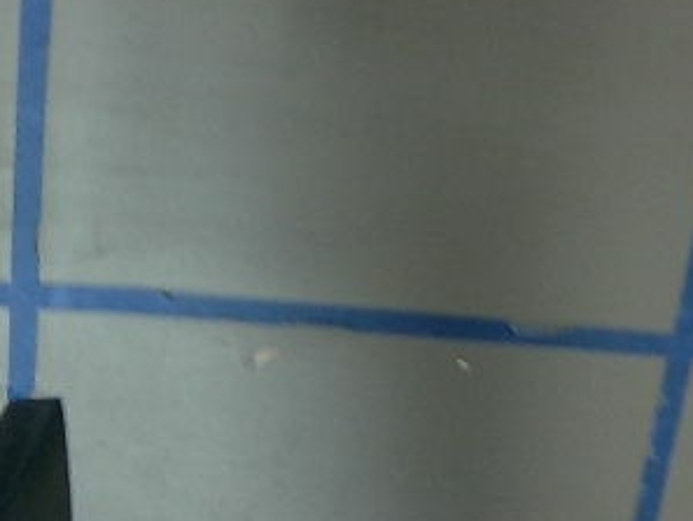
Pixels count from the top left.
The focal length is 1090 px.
- How much distance separates the camera from the spot at pixel column 332, row 57 (centimetres)? Roughly is fine.
- 37 centimeters
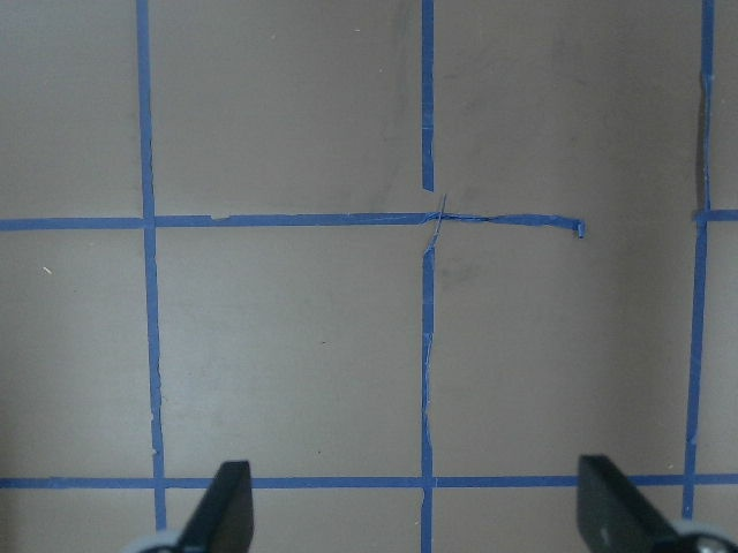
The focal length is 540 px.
- How much distance separates the camera from the spot at pixel column 609, row 17 (centimetres)? Roughly is fine.
- 45 centimeters
